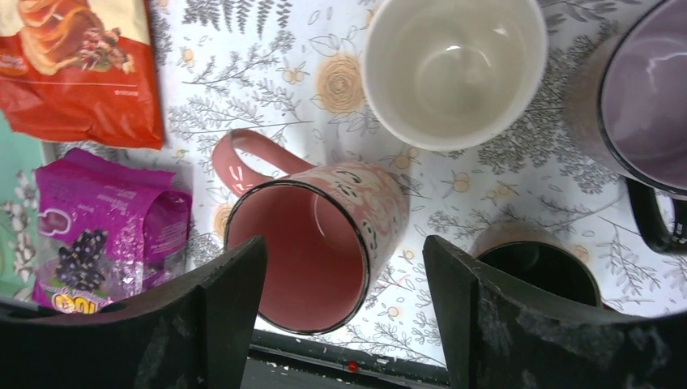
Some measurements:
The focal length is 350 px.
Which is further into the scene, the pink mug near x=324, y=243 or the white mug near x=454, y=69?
pink mug
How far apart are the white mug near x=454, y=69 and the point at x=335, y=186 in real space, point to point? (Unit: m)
0.131
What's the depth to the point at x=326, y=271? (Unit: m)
0.251
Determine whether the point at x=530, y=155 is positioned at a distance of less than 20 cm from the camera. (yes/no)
No.
